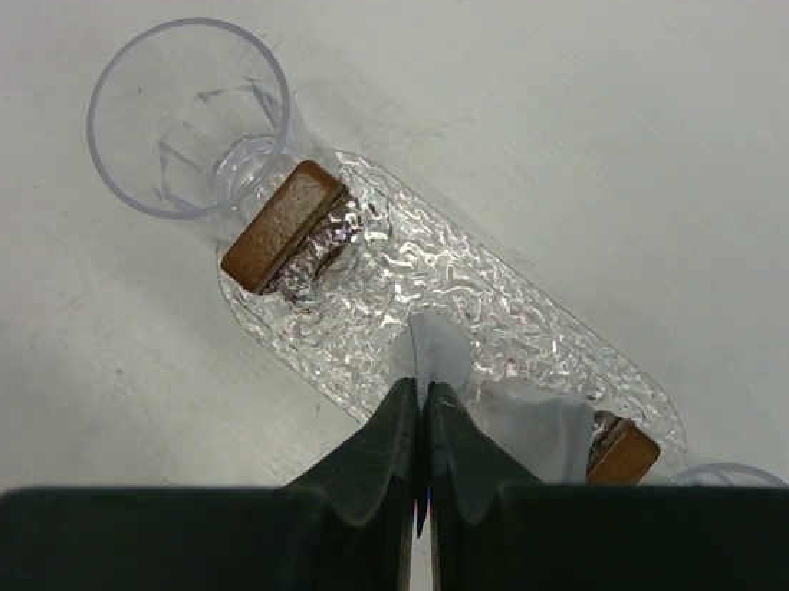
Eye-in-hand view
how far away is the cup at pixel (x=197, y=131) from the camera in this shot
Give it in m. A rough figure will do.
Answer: 0.29 m
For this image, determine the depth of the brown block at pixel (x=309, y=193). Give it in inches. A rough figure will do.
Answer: 9 in
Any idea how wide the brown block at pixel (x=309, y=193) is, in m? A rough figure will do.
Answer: 0.02 m
